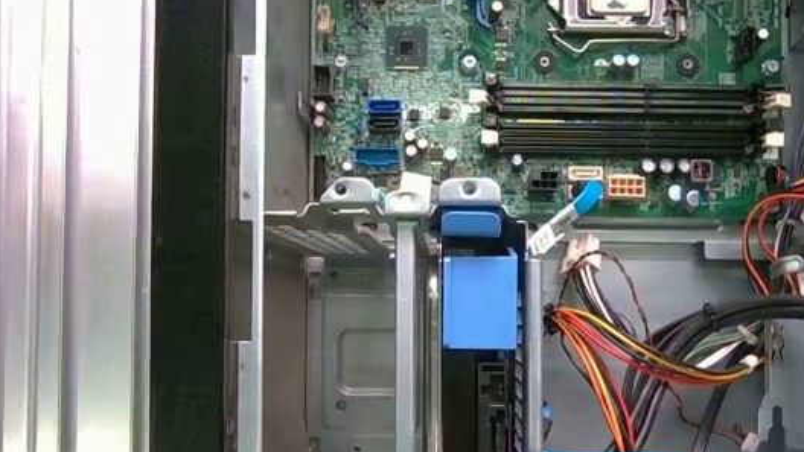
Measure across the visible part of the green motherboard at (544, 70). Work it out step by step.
Real span: about 24.1 cm
Edge pixels: (314, 70), (781, 70)
Apparent span = 781 - 314 = 467 px
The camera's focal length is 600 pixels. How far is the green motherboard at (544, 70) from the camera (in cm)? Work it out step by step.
Distance = focal length * real span / apparent span = 600 * 24.1 / 467 = 31.0 cm
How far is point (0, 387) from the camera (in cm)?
32.2
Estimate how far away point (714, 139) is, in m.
0.306
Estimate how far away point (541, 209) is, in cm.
31.0
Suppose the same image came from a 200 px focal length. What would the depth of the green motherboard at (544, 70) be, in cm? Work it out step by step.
Distance = focal length * real span / apparent span = 200 * 24.1 / 467 = 10.3 cm
